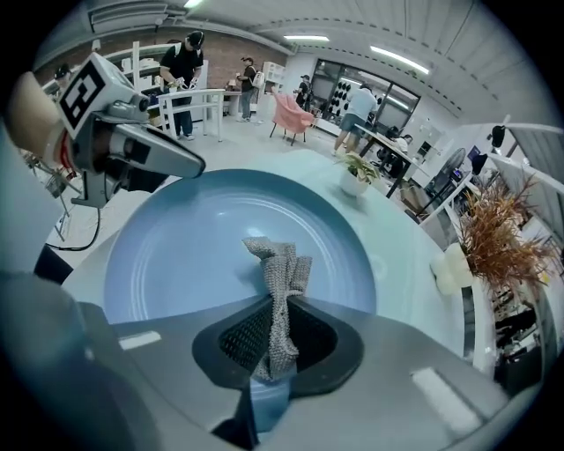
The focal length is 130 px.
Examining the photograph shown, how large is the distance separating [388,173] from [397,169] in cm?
23.5

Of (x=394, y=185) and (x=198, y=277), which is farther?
(x=394, y=185)

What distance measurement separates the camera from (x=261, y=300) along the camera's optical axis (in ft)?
0.302

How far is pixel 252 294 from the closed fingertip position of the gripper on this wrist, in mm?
22

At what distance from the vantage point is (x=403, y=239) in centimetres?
21.3

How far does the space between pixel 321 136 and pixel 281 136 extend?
56.30 inches

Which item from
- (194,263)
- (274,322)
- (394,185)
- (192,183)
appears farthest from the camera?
(394,185)

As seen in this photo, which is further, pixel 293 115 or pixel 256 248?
pixel 293 115

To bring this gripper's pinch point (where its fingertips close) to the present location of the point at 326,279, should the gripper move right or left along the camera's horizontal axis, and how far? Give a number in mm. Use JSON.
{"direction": "right", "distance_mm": 54}

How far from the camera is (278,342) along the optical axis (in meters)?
0.085

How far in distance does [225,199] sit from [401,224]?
0.359 metres

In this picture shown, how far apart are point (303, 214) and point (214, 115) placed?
3763 millimetres

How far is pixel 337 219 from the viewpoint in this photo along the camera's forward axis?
0.154 metres

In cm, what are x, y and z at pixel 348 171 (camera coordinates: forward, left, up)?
(22.4, -12.8, 10.6)

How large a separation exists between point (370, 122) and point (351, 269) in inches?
205.23

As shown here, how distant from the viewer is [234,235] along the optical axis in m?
0.143

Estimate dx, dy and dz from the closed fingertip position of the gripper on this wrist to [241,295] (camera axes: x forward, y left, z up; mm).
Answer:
(4, 29, -9)

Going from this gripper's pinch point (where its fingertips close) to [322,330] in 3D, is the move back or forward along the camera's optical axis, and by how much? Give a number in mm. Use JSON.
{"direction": "back", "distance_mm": 44}

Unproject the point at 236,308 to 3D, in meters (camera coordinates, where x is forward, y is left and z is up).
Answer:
(0.077, 0.029, -0.053)

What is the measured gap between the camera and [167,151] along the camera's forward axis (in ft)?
0.308

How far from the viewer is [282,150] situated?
201.8cm

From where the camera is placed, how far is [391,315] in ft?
0.396

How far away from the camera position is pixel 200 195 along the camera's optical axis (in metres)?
0.149

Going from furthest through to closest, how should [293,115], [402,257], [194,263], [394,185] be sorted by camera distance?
[293,115], [394,185], [402,257], [194,263]

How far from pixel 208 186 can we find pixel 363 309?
21.6 cm

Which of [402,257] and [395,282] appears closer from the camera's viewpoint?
[395,282]

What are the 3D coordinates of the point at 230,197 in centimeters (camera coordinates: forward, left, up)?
(16.6, 6.6, 3.9)
